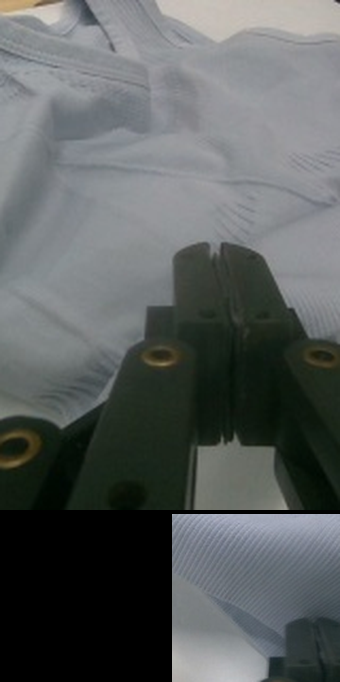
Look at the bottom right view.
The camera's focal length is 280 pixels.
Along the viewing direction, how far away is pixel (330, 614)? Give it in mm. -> Roughly 95mm
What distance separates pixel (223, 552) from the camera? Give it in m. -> Roughly 0.100m
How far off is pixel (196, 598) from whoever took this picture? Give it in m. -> Roughly 0.141m
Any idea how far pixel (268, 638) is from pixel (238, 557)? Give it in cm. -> Roughly 3.1cm
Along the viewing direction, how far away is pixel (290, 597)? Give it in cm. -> Roughly 9.8cm
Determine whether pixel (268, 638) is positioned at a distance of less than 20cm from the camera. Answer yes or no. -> Yes
